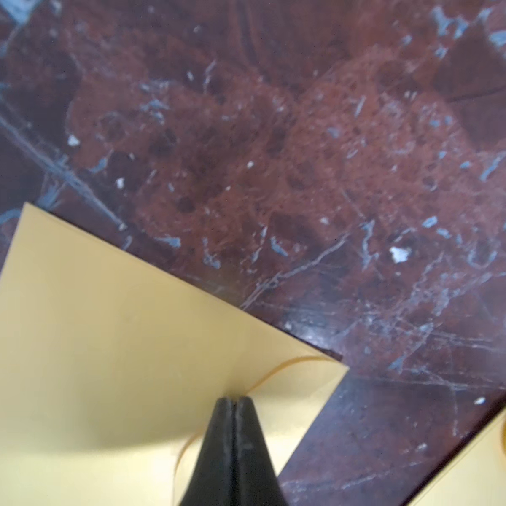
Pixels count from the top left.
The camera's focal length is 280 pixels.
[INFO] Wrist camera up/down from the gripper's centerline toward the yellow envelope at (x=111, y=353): up
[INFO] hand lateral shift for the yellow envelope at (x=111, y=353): left: 3.9 centimetres
